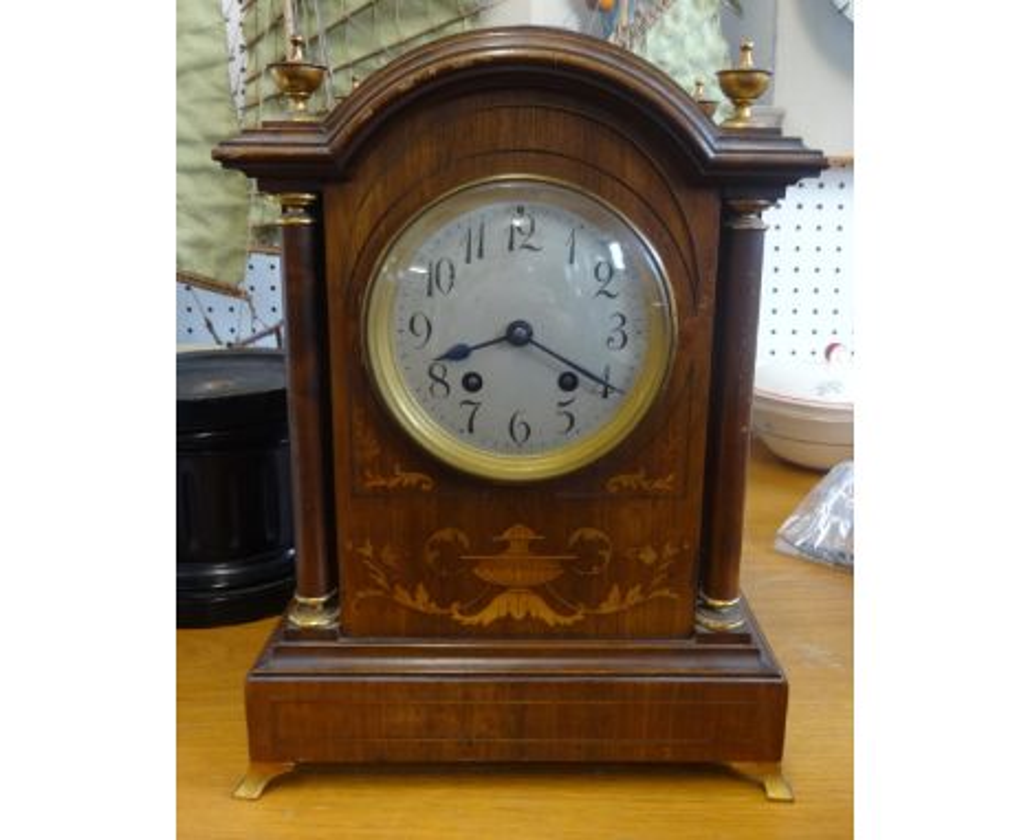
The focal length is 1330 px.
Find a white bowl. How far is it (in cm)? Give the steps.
Location: (806, 412)
Opposite edges: (771, 363), (839, 460)
Apparent span = sqrt((839 - 771)^2 + (460 - 363)^2) = 118 px
True span ≈ 8.3 cm
Depth = focal length * true span / apparent span = 1330 * 8.3 / 118 = 93.6 cm
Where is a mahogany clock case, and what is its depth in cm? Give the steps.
Location: (540, 550)
Opposite edges: (513, 755), (527, 29)
Apparent span = sqrt((527 - 513)^2 + (755 - 29)^2) = 726 px
True span ≈ 33.6 cm
Depth = focal length * true span / apparent span = 1330 * 33.6 / 726 = 61.6 cm
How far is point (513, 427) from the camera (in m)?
0.611
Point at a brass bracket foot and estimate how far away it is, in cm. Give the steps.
Location: (764, 779)
Opposite edges: (731, 761), (793, 794)
Apparent span = sqrt((793 - 731)^2 + (794 - 761)^2) = 70 px
True span ≈ 3.2 cm
Depth = focal length * true span / apparent span = 1330 * 3.2 / 70 = 60.8 cm
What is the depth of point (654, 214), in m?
0.596
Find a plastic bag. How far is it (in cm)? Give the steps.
Location: (824, 522)
Opposite edges: (806, 559), (848, 462)
Apparent span = sqrt((848 - 806)^2 + (559 - 462)^2) = 106 px
True span ≈ 6.6 cm
Depth = focal length * true span / apparent span = 1330 * 6.6 / 106 = 82.8 cm
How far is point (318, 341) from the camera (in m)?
0.605
